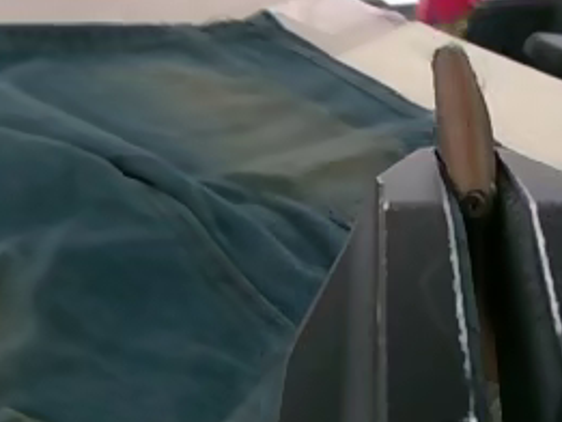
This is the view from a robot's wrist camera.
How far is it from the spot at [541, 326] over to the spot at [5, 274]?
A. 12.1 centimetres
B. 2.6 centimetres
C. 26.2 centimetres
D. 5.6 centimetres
C
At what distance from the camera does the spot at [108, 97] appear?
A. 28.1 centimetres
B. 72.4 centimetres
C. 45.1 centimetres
C
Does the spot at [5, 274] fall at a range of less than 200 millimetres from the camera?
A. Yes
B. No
B
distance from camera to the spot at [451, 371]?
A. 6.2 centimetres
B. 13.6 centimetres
A
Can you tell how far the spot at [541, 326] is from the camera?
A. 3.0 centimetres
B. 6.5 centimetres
B
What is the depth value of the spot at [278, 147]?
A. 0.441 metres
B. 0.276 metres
A
